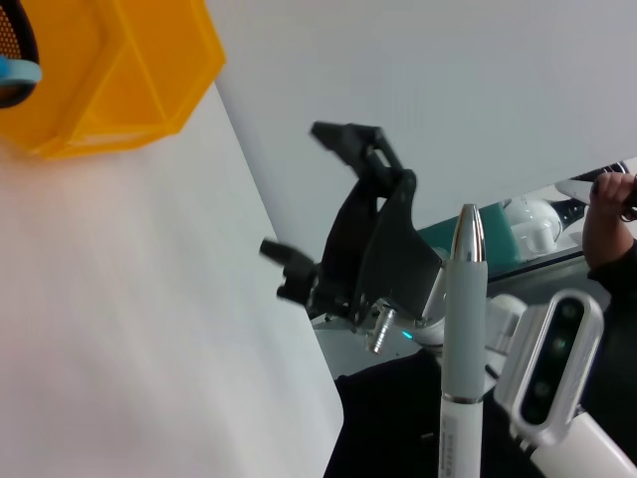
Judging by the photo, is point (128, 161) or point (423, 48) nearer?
point (128, 161)

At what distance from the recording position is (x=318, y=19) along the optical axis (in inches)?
28.87

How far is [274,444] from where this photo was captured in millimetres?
591

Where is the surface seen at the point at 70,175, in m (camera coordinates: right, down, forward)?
(-0.173, -0.047, 0.437)

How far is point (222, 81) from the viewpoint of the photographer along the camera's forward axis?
779 mm

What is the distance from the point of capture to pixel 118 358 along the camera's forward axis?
420 millimetres

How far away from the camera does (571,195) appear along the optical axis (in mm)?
2003

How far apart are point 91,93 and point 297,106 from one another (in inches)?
17.62

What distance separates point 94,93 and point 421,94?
0.471 metres

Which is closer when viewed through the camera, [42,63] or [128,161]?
[42,63]

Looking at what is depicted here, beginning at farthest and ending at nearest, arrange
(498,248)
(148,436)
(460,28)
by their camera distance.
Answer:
(498,248) > (460,28) > (148,436)

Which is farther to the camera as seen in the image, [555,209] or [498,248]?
[555,209]

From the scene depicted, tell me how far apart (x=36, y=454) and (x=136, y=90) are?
26.4cm

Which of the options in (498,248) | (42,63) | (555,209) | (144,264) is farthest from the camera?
(555,209)

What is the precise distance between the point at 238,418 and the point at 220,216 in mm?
214

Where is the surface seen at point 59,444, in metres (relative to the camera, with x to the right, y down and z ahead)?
(-0.143, 0.116, 0.348)

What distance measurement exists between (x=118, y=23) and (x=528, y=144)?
0.527 metres

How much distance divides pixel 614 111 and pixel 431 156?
0.204m

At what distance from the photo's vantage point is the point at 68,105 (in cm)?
34.5

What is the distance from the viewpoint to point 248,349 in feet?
1.985

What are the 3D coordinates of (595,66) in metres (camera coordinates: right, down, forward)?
(0.311, -0.192, 0.670)

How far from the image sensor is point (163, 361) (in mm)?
466

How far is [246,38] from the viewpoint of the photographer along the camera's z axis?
0.761 meters
